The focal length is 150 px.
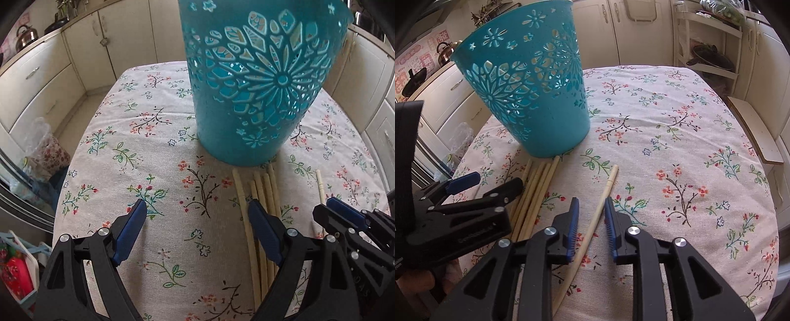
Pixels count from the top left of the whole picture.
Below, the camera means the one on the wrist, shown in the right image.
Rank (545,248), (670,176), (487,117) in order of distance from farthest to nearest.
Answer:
(487,117) > (670,176) > (545,248)

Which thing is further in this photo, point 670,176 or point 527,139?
point 527,139

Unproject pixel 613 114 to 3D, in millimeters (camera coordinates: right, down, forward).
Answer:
(30, -75, 209)

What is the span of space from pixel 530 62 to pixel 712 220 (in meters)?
0.20

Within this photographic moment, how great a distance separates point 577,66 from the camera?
12.9 cm

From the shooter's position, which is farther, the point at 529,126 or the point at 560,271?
the point at 529,126

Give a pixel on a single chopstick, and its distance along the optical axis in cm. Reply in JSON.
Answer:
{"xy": [600, 205], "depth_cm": 13.5}

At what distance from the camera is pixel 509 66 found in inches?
3.29

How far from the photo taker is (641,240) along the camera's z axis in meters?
0.07

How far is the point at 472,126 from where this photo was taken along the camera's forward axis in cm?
92.2

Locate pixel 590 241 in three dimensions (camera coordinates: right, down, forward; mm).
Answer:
(-2, 64, 117)

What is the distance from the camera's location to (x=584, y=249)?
0.373ft

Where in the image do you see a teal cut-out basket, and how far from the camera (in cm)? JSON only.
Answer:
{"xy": [528, 93], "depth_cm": 10.9}

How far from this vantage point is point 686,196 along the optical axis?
0.12 metres

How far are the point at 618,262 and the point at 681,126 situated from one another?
17.7 cm

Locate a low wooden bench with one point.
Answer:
(753, 128)

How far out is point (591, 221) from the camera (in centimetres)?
12.7

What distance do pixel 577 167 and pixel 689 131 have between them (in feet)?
0.49

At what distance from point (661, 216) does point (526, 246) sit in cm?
10.5

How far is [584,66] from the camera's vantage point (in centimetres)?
92.0
